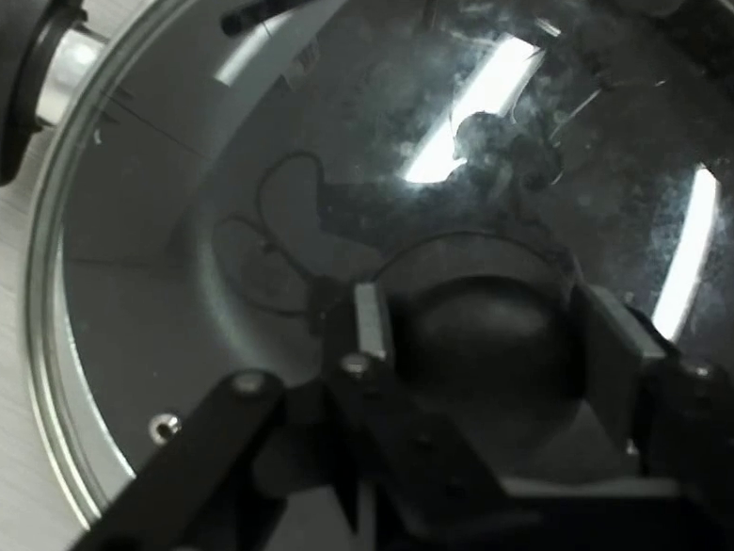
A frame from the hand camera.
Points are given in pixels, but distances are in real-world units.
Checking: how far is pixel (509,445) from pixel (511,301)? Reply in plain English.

The Euclidean distance from pixel (509,445) to pixel (511,301) measures 3.3 centimeters.

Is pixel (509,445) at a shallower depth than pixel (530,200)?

Yes.

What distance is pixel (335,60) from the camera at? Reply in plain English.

Seen from the camera, pixel (335,60) lies at a depth of 20.0 centimeters.

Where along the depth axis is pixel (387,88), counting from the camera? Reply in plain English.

The camera's distance to pixel (387,88) comes out to 20.1 centimeters.

